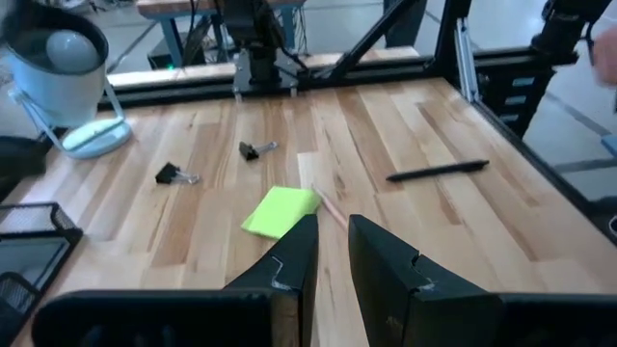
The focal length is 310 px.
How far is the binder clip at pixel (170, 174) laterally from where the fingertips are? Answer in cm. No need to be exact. left: 21
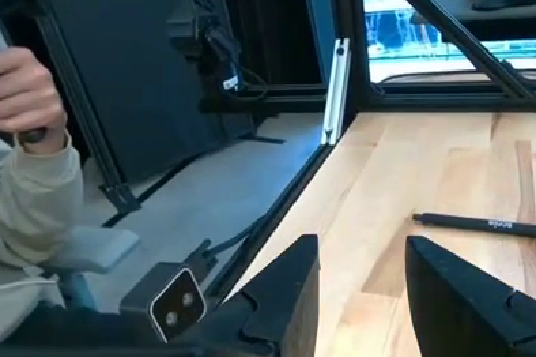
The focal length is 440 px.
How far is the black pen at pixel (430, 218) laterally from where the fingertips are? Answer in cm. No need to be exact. right: 8
